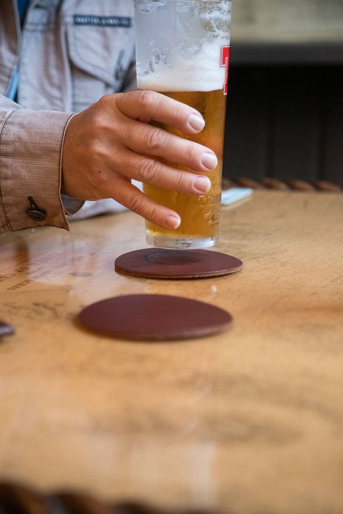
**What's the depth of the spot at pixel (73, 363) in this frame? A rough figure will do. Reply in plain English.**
The spot at pixel (73, 363) lies at roughly 21 in from the camera.

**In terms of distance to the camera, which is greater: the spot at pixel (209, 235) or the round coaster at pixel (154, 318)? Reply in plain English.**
Checking the spot at pixel (209, 235) against the round coaster at pixel (154, 318), the farther from the camera turns out to be the spot at pixel (209, 235).

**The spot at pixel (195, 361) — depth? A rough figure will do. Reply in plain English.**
The range from the camera to the spot at pixel (195, 361) is 21 in.

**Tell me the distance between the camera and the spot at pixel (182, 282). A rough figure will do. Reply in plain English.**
The spot at pixel (182, 282) is at a depth of 26 in.

